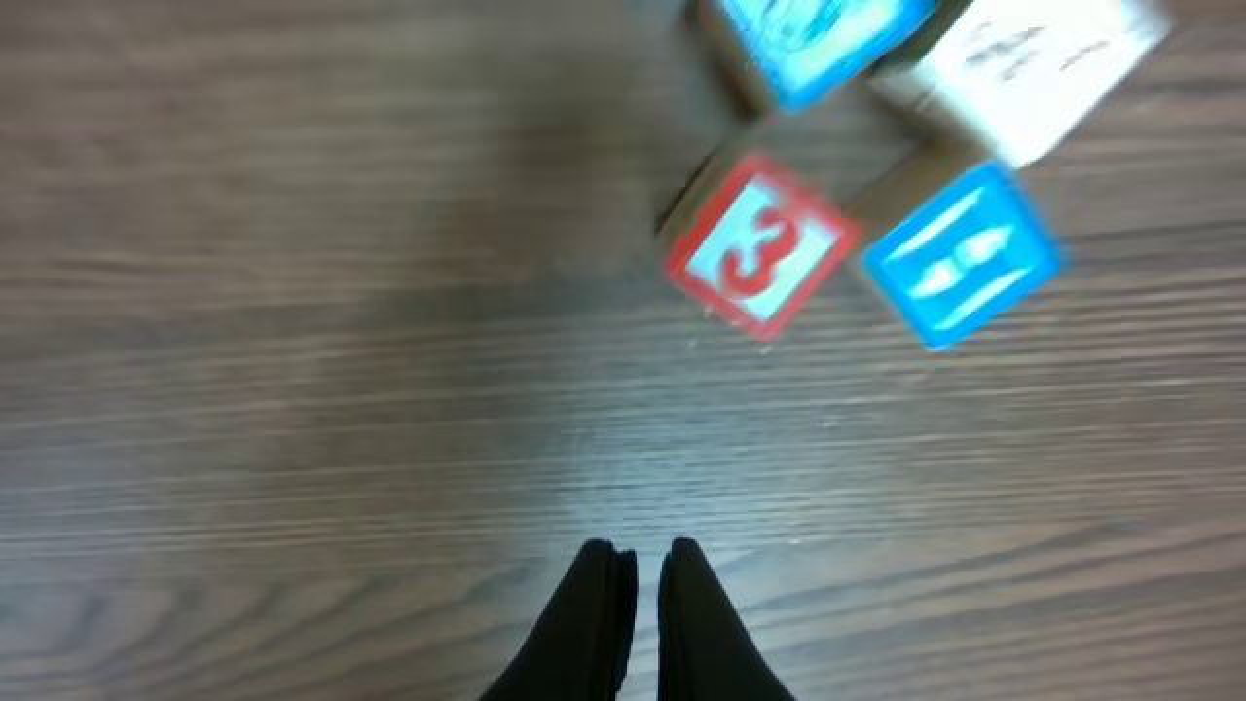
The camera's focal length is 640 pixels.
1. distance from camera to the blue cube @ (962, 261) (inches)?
I'd say 5.1in.
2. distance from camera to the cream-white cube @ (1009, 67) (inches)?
I'd say 4.6in.
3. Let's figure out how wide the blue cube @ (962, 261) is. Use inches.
My estimate is 1.3in.
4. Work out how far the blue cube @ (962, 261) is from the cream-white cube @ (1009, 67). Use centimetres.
Approximately 3.7cm.
